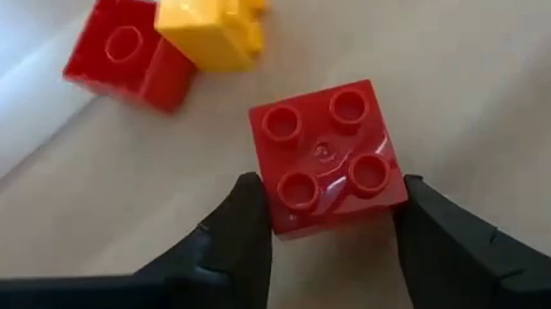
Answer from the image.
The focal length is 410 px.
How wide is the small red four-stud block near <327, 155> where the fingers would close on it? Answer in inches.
~1.2 inches
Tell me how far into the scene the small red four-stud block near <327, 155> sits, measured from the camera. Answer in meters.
~0.095 meters
